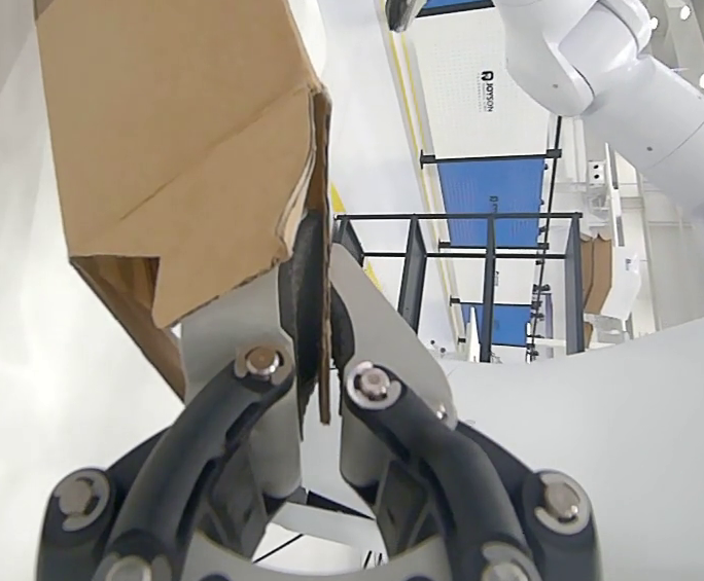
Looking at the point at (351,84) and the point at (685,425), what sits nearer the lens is the point at (685,425).
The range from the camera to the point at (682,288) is 4.43 m.
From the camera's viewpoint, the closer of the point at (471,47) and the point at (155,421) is the point at (155,421).
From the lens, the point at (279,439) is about 0.09 m away.
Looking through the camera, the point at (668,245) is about 4.61 m away.
